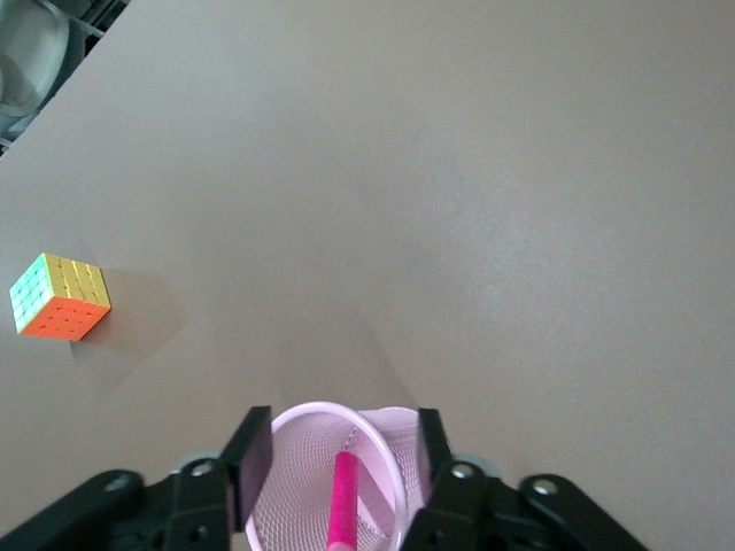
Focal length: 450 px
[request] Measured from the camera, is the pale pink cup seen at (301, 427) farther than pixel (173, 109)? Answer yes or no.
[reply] No
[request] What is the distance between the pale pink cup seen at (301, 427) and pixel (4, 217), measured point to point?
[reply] 63.1 centimetres
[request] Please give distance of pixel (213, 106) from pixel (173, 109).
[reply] 6.3 centimetres
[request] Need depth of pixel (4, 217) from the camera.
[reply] 61.9 centimetres
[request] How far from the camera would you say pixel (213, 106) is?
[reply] 46.3 centimetres
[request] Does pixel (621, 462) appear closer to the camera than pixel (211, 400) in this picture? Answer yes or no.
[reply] Yes
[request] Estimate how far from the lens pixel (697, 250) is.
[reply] 24.1 centimetres
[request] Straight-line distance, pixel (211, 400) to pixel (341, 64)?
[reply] 31.2 centimetres
